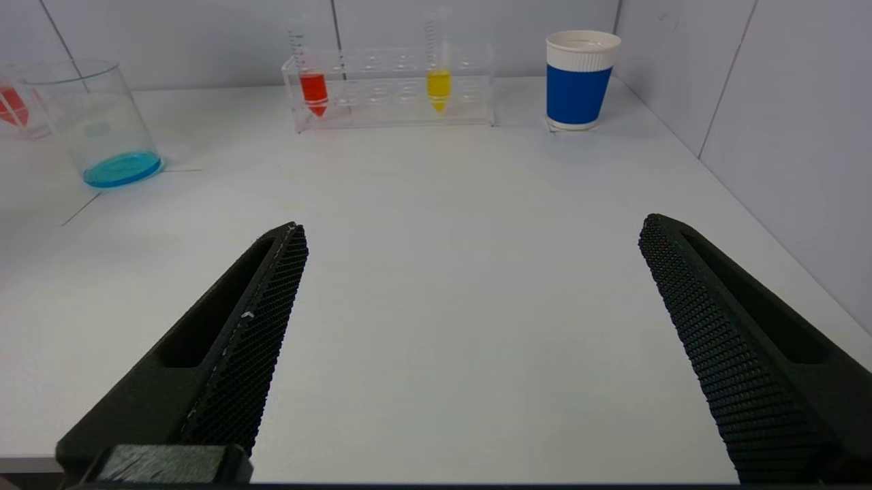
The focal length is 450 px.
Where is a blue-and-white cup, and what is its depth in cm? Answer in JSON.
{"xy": [582, 50], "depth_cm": 44.3}
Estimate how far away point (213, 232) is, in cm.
37.3
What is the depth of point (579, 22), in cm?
62.8
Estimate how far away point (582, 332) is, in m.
0.276
